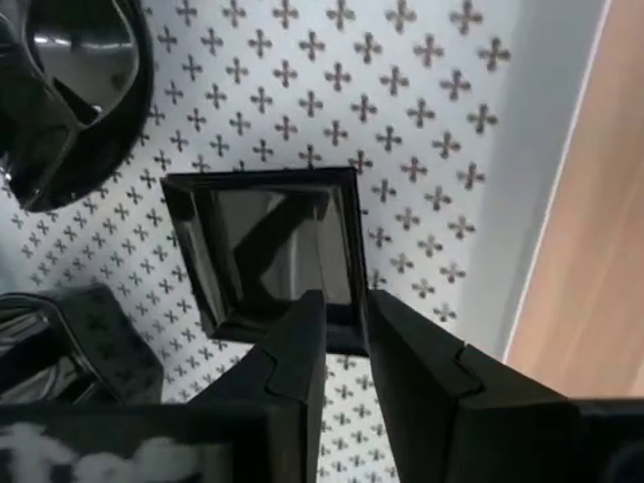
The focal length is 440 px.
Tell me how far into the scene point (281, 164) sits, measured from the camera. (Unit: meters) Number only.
0.141
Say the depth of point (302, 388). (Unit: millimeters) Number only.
62
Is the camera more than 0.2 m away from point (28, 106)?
No.
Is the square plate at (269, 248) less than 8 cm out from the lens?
No.
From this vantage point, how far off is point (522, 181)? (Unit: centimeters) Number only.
12.0
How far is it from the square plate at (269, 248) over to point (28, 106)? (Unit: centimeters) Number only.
8.7
